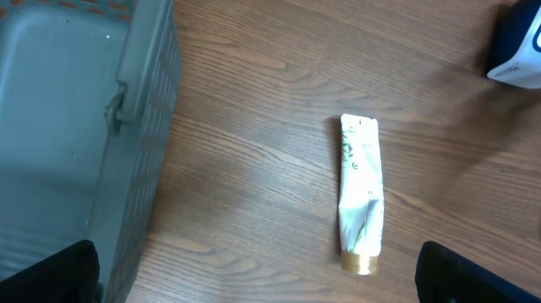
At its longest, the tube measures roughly 211 millimeters.
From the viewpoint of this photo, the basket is 400 millimeters away.
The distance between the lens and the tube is 402 millimeters.
